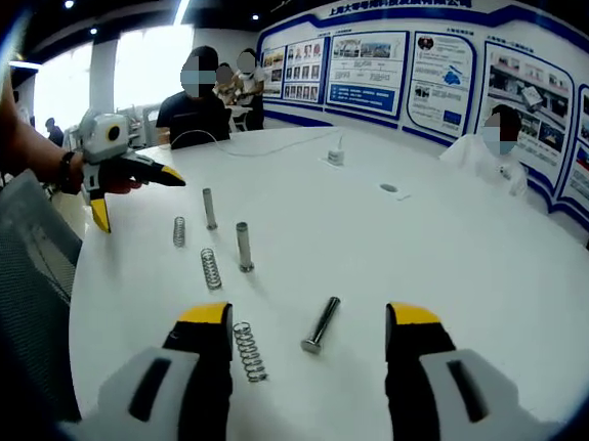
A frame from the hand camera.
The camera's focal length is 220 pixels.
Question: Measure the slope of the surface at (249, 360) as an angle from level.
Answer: 0°.

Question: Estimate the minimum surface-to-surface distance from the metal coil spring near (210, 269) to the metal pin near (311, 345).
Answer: 101mm.

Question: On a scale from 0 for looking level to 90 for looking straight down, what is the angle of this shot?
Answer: 34°.

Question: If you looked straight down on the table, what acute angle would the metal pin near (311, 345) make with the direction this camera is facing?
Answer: 30°.

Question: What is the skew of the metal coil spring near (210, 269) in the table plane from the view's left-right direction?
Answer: 63°.

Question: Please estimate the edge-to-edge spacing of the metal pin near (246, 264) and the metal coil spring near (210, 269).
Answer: 23mm.

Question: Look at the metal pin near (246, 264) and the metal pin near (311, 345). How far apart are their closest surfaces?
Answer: 88mm.

